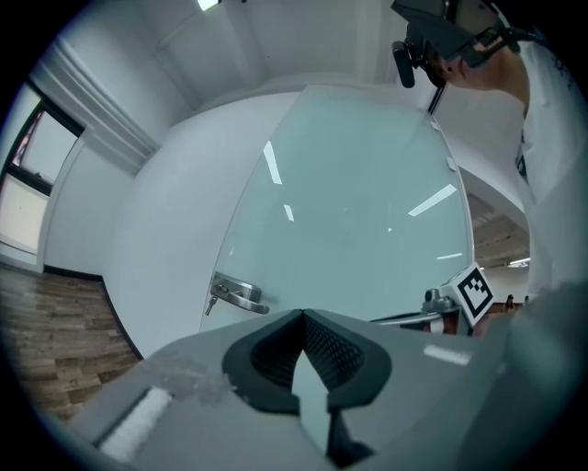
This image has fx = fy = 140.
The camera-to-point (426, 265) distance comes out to 13.1 inches.
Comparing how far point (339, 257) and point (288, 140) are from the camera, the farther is point (288, 140).
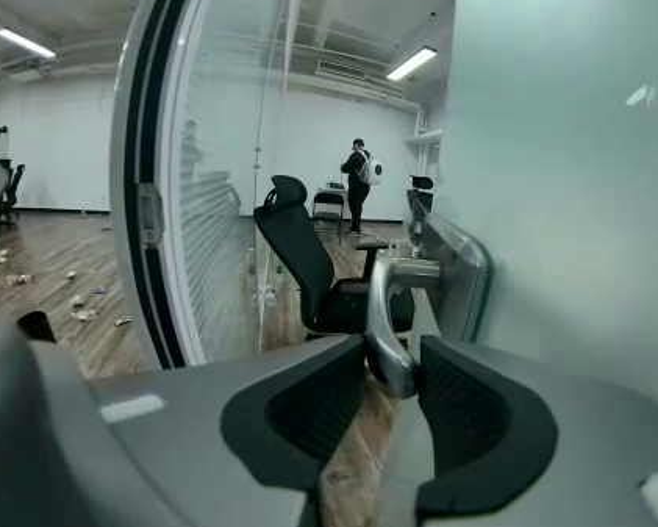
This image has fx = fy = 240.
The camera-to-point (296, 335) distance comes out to 66.1 inches.
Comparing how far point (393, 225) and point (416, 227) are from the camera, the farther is point (393, 225).
